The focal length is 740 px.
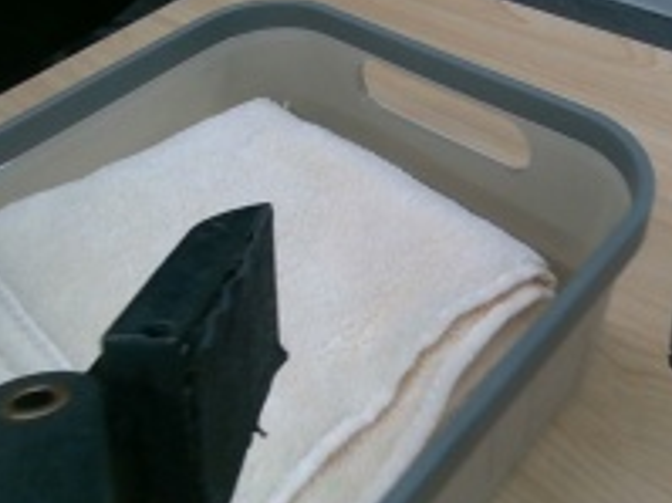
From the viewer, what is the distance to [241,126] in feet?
0.912

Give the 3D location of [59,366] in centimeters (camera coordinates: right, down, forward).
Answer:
(-7.5, 3.1, 21.3)

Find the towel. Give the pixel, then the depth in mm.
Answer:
[379,224], 244 mm

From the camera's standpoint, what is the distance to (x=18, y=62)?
1.035m

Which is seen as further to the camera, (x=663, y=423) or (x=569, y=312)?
(x=663, y=423)

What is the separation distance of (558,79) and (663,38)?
1.113 meters

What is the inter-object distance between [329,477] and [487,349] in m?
0.058

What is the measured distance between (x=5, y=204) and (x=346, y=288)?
0.417ft

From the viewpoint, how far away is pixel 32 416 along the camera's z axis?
0.222 ft

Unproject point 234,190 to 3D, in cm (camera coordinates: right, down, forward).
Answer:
(-3.3, -2.1, 25.4)

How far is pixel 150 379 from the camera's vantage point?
71 millimetres

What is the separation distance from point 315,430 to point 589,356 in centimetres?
9.7

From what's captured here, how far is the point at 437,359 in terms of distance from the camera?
0.682ft

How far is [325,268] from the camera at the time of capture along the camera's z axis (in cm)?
23.7

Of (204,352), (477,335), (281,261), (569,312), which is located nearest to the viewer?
(204,352)

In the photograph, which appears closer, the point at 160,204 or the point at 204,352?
the point at 204,352

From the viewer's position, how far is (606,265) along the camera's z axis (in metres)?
0.183

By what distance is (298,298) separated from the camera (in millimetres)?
231
